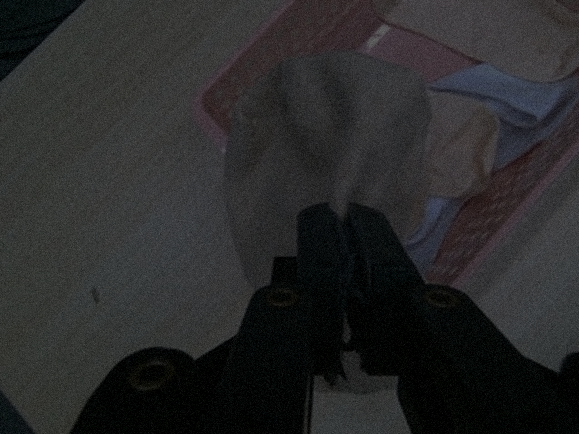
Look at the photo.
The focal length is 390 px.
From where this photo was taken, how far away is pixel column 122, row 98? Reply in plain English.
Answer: It's roughly 36.6 centimetres from the lens.
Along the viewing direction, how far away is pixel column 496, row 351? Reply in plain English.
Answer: Around 5.8 centimetres.
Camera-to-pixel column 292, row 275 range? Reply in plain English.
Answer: 9.3 centimetres from the camera.
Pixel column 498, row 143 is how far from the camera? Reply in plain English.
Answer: 30.8 centimetres from the camera.
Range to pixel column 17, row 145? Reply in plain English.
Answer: Looks like 37.1 centimetres.
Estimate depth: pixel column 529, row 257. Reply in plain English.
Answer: Somewhere near 30.6 centimetres.
